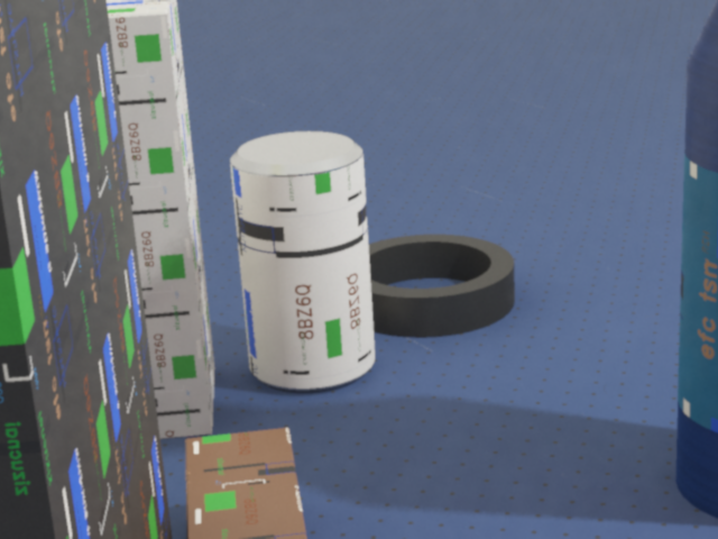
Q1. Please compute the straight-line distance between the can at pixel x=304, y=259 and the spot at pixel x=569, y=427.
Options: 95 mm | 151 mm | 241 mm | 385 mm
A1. 151 mm

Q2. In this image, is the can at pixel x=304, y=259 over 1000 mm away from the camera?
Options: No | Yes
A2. No

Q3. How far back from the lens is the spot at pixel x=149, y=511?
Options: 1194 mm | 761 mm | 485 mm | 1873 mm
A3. 485 mm

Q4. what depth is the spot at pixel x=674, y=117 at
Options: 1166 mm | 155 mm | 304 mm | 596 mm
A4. 1166 mm

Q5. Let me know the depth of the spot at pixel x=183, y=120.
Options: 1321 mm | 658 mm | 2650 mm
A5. 658 mm

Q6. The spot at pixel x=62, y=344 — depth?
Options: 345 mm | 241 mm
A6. 345 mm

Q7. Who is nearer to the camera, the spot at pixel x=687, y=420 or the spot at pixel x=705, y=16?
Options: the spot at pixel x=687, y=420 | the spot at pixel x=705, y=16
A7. the spot at pixel x=687, y=420

